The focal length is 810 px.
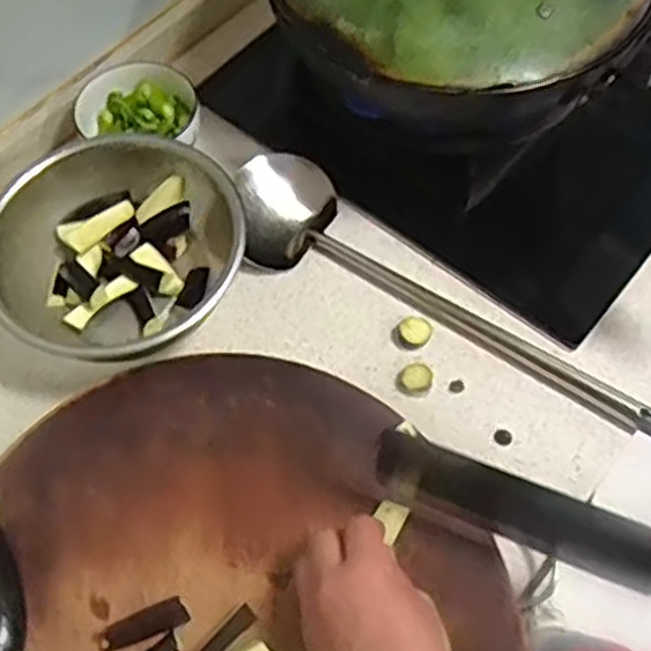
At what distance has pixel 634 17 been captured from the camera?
60.6 cm

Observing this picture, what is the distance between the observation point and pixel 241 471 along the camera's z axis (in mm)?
578

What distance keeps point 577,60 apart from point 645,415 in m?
0.269

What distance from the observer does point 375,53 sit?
0.592 metres

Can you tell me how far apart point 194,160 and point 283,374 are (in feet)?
0.646

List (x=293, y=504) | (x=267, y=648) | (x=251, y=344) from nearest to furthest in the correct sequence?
(x=267, y=648), (x=293, y=504), (x=251, y=344)

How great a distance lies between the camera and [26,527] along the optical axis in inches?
21.50

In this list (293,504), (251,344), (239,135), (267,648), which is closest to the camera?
(267,648)

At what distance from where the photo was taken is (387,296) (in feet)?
2.236

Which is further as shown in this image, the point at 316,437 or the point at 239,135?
the point at 239,135

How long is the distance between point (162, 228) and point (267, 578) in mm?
312

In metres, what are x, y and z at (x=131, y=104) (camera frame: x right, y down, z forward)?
(-0.179, -0.203, 0.728)

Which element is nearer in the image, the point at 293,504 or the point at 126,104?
the point at 293,504

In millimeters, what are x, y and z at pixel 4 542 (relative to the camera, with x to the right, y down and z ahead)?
(-210, 142, 528)

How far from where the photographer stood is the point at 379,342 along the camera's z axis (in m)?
0.663

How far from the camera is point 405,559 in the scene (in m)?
0.546

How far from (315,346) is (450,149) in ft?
0.673

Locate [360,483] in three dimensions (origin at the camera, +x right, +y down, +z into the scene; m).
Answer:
(0.024, 0.111, 0.573)

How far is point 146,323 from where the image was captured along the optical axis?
66.1cm

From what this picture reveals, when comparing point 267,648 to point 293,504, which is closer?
point 267,648

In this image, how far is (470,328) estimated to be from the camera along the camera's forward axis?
66.2 centimetres

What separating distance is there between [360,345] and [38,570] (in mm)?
291

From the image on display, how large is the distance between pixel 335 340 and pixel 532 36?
0.907ft
